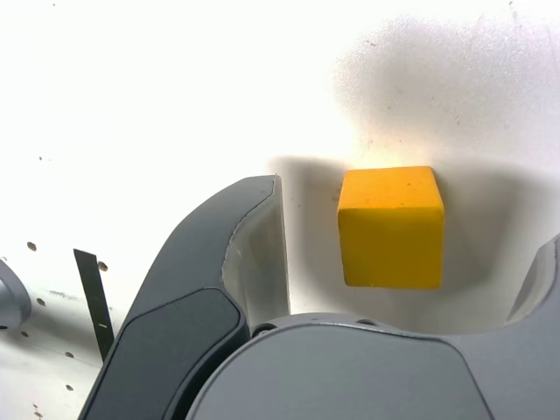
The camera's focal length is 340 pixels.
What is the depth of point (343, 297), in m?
0.211
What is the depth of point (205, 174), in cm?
19.3
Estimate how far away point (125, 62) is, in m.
0.173
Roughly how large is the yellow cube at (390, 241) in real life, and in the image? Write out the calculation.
Actual span ≈ 5.4 cm
Opposite edges: (390, 168), (390, 287)
Apparent span = 287 - 168 = 119 px
